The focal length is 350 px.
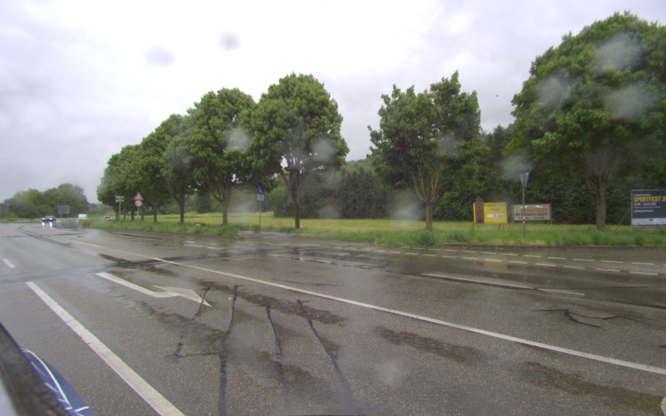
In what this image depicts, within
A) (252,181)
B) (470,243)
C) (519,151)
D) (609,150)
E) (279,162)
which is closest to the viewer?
(470,243)

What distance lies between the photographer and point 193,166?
2879 cm

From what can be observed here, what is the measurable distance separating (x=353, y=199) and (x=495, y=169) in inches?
937

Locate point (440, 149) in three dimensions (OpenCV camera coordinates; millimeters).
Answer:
(6517, -3194, 20008)

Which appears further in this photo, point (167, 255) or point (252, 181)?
point (252, 181)

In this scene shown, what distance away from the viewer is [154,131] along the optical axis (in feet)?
124

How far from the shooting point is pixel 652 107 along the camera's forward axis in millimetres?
16091

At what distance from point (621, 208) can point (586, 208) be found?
2759mm

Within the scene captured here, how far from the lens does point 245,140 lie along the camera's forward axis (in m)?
23.5

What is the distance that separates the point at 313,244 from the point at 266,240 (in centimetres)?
349

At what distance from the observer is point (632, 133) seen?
16.2m

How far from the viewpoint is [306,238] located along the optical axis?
1960cm

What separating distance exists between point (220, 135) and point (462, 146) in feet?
60.0

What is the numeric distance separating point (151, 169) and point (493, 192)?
3894 cm

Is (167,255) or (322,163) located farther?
(322,163)

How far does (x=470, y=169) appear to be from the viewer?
20.1 m

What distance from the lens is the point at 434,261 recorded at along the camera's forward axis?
15159 mm

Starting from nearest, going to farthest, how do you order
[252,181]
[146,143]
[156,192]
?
[252,181]
[146,143]
[156,192]

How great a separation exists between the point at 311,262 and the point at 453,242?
25.4ft

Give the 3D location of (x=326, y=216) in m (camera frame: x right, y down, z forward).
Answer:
(-0.19, 1.76, 63.51)

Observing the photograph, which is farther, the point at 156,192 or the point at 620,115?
the point at 156,192

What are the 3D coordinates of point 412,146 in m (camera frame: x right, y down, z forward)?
(4.87, -3.35, 19.87)

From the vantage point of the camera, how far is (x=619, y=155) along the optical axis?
21.8 meters
